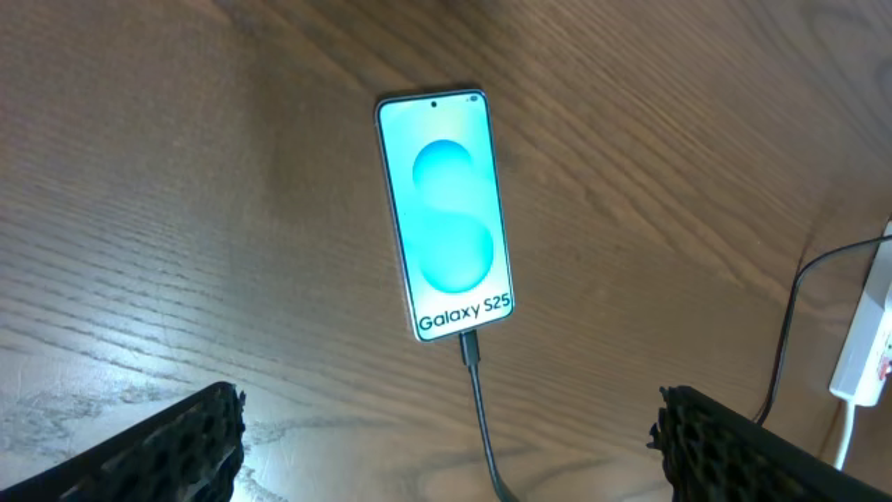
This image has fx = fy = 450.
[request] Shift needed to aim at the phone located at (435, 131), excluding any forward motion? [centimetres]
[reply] Left by 0.8 centimetres, up by 1.9 centimetres
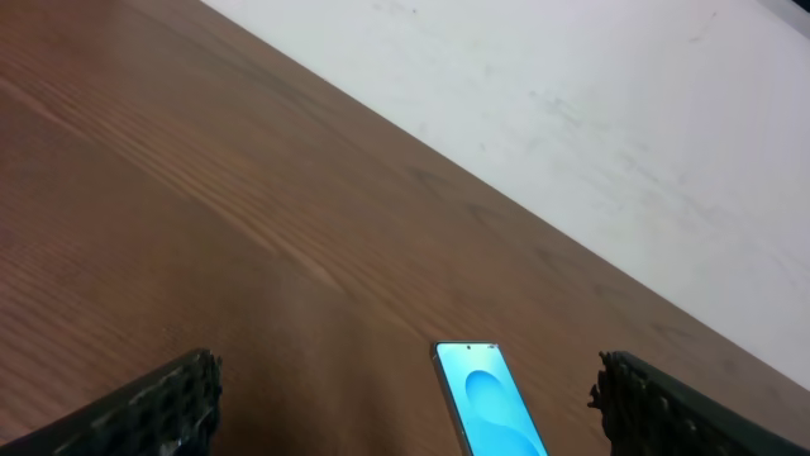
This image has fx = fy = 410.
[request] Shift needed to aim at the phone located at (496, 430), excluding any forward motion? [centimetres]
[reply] Right by 6.3 centimetres, down by 18.3 centimetres
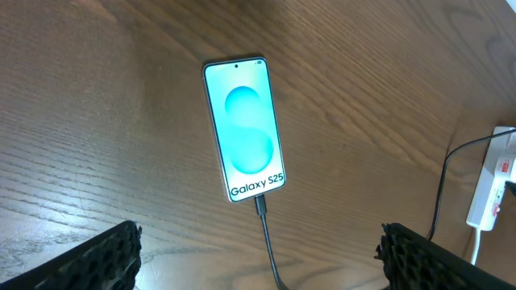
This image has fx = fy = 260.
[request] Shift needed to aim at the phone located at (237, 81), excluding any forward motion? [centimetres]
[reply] Left by 2.3 centimetres, up by 1.3 centimetres
